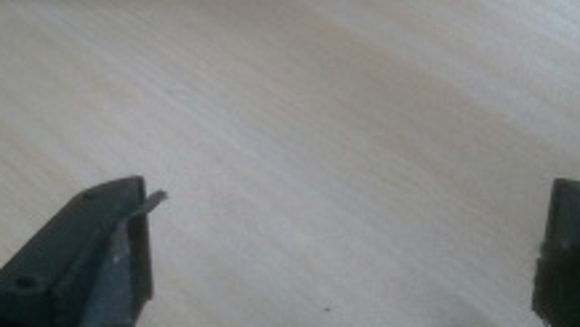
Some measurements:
Pixel (155,261) sits 0.135 m from the camera.
Pixel (14,182) appears at a camera distance of 0.147 m.
The direct distance between pixel (168,102) and pixel (155,261) works out to 0.047 m.
Pixel (488,136) appears at a camera distance of 0.150 m.
